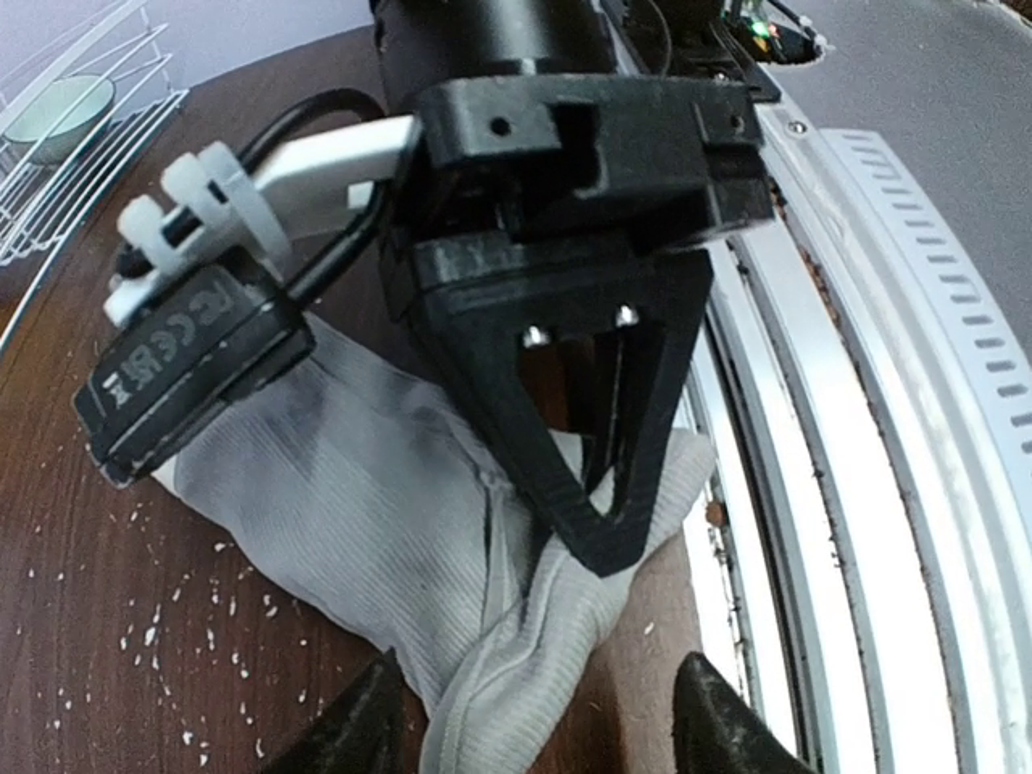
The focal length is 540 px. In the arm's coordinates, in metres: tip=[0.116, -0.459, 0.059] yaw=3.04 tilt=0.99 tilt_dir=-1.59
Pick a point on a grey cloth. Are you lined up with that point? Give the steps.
Grey cloth: at (349, 479)
Going straight down, the gripper lands at: (553, 684)
Gap right in the image ≈ -0.060 m
Gap up in the image ≈ 0.057 m
Image right, in the arm's axes = (cos(yaw), sin(yaw)) = (cos(3.04), sin(3.04)) = (-0.995, 0.101)
Image up, in the arm's axes = (-sin(yaw), cos(yaw)) = (-0.101, -0.995)
Move = gap right × image right + gap up × image up = -0.060 × (-0.995, 0.101) + 0.057 × (-0.101, -0.995) = (0.054, -0.063) m
New position = tip + move = (0.116, -0.459) + (0.054, -0.063) = (0.170, -0.522) m
Distance to move = √(0.054² + (-0.063)²) = 0.083 m
Lined up (within 0.02 m)? 0.083 ≥ 0.02, so no
